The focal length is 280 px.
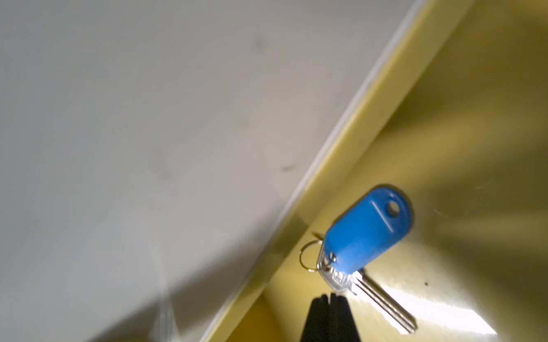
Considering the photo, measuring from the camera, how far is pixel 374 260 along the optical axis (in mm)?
127

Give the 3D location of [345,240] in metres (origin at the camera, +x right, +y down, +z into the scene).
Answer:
(0.036, 0.031, 0.133)

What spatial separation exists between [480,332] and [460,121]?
0.072 meters

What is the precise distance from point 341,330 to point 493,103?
3.20 inches

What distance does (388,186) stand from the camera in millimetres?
117

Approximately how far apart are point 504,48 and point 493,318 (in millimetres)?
86

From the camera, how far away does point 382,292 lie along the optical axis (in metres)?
0.125

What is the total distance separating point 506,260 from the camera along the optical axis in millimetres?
84

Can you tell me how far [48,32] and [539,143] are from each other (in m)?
0.115

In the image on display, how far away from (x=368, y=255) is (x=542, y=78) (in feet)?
0.297

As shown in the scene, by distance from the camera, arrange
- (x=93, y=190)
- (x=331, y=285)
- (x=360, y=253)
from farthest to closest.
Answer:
(x=331, y=285)
(x=360, y=253)
(x=93, y=190)

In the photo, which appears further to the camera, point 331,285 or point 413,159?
point 331,285

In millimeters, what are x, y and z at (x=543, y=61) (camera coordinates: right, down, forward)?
(77, -29, 65)

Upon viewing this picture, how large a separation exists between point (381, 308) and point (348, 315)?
56 millimetres

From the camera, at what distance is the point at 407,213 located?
0.110 meters

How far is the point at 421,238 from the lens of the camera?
108 mm

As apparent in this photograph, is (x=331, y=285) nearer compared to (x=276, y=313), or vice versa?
(x=331, y=285)

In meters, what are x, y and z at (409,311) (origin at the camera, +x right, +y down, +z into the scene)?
(0.059, 0.056, 0.115)

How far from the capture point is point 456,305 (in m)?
0.099

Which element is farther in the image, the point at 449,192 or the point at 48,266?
the point at 449,192

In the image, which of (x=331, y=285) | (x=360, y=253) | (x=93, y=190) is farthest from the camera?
(x=331, y=285)

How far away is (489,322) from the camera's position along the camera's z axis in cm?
9.0

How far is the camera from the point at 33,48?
43 mm
